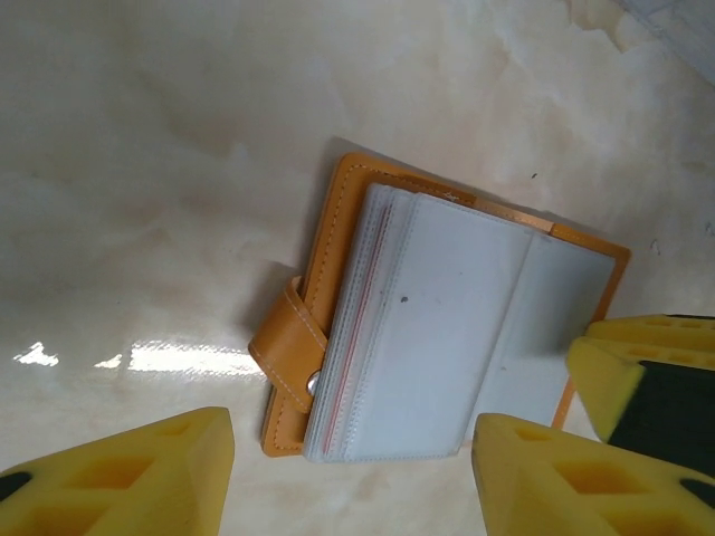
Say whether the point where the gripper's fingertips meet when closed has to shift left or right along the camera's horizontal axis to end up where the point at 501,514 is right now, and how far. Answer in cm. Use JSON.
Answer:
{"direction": "right", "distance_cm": 2.6}

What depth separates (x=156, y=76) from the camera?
0.357ft

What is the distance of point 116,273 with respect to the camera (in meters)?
0.116

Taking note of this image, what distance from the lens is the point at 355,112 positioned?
135 mm

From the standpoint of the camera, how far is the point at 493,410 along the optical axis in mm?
187

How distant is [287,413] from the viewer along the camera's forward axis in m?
0.147

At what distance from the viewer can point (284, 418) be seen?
5.77 inches

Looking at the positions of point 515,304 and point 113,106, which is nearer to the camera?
point 113,106

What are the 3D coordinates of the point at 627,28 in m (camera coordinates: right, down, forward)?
(0.115, -0.101, 0.180)

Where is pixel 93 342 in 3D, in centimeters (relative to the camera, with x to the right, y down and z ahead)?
(-6.9, 1.9, 11.8)

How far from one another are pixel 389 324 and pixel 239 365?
0.167 feet

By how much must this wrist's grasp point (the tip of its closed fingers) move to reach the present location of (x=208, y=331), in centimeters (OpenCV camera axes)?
(-4.3, -1.6, 3.8)

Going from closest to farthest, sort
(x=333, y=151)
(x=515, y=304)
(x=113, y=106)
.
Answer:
(x=113, y=106), (x=333, y=151), (x=515, y=304)

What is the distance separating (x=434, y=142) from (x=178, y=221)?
8.8 centimetres

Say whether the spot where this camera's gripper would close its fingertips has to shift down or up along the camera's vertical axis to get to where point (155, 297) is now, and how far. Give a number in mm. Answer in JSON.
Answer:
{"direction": "up", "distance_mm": 27}

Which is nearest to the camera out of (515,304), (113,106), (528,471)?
(528,471)

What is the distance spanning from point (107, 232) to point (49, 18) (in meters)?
0.049

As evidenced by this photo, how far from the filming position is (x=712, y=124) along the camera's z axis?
8.90 inches

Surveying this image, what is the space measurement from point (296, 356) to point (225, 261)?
0.036 m

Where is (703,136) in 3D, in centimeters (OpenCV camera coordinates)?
(18.3, -7.0, 22.5)

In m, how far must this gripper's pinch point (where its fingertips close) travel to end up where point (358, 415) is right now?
0.062

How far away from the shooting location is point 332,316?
14.3 cm

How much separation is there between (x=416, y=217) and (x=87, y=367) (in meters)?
0.106

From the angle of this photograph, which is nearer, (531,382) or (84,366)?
(84,366)

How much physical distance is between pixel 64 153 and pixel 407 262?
10.1cm

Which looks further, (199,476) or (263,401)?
(263,401)

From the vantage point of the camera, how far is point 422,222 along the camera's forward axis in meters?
0.146
